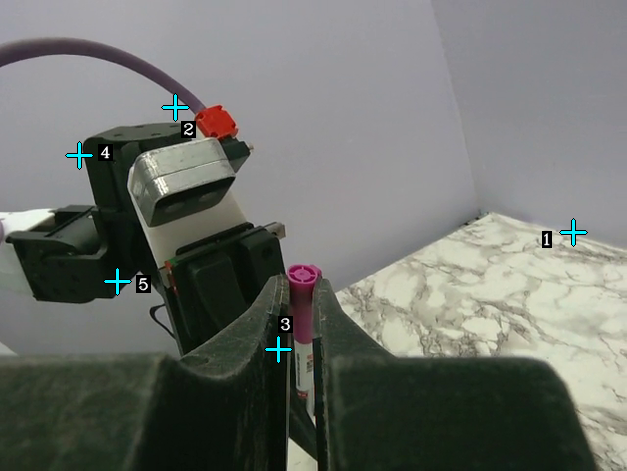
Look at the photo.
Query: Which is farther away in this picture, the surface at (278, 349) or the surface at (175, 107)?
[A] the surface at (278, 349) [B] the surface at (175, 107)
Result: [B]
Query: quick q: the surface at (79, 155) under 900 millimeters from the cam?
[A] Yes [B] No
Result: [A]
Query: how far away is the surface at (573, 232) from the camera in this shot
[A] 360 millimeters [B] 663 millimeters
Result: [B]
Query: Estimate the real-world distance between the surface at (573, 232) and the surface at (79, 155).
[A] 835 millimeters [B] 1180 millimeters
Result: [A]
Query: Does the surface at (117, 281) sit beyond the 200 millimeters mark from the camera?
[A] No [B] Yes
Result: [B]
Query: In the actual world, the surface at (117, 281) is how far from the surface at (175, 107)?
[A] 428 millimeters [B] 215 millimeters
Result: [A]
